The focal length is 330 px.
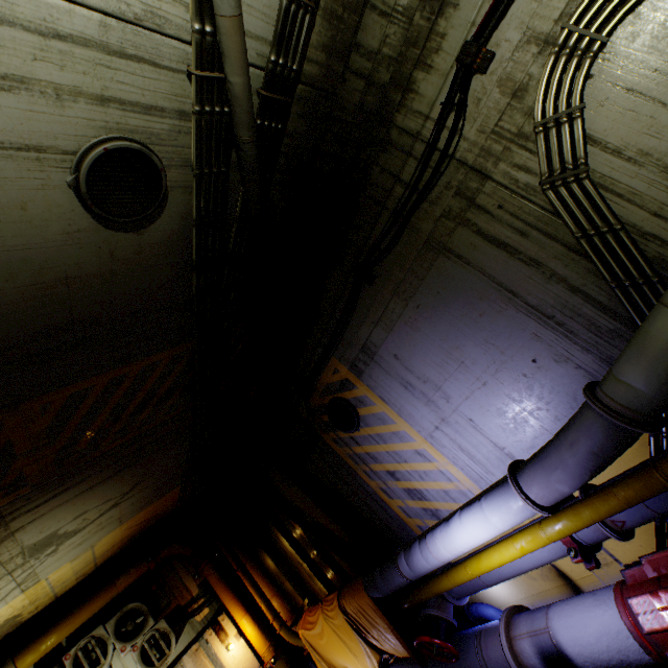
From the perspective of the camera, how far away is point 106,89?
270 cm

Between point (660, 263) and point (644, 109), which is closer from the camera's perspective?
point (644, 109)

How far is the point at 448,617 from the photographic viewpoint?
5.62m

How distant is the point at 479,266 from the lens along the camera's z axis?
4492 mm

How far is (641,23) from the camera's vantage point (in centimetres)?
302

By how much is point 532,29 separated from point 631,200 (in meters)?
2.05

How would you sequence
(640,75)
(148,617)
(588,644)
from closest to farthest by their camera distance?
(640,75) < (588,644) < (148,617)

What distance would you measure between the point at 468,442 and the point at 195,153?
18.0 feet

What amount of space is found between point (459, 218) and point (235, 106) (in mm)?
2978

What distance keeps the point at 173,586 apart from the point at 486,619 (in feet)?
27.2

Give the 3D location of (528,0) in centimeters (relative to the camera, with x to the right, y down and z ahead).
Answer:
(199, -341, 341)

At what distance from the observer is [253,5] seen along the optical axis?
308 centimetres

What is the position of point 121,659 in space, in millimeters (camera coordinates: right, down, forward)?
(-5167, 7909, 8125)

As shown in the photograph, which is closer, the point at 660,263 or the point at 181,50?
the point at 181,50

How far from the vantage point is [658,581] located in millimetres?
3525

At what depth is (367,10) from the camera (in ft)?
13.1

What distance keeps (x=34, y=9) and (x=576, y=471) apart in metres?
5.77

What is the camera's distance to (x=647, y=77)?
310 centimetres

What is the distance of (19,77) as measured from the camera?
231 cm

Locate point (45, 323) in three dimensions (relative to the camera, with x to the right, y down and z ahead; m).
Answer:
(-3.08, -0.12, 3.56)

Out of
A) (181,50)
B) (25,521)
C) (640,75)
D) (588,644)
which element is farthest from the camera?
(25,521)

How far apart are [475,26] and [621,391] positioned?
414 centimetres

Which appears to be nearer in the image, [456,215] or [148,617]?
[456,215]
